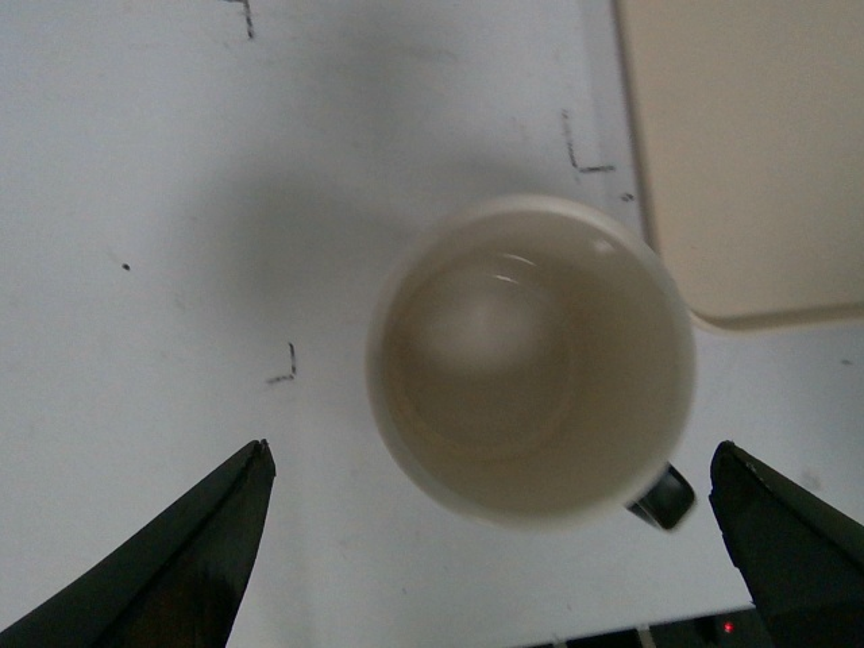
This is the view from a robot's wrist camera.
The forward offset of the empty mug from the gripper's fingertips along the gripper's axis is 4.8 inches.
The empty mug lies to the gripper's right.
